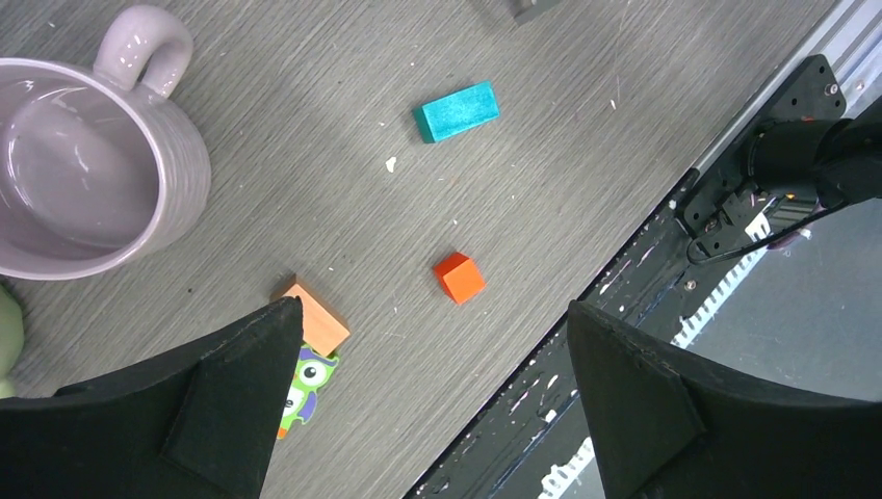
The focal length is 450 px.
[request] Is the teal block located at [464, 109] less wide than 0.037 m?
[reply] Yes
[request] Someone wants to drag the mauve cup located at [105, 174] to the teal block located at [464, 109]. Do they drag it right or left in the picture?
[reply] right
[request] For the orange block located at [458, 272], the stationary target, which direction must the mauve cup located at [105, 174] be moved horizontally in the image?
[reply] right
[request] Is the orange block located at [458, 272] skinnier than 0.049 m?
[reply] Yes
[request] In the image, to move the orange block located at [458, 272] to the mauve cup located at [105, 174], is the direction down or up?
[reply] up
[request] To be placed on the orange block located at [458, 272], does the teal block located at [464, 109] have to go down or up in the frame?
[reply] down
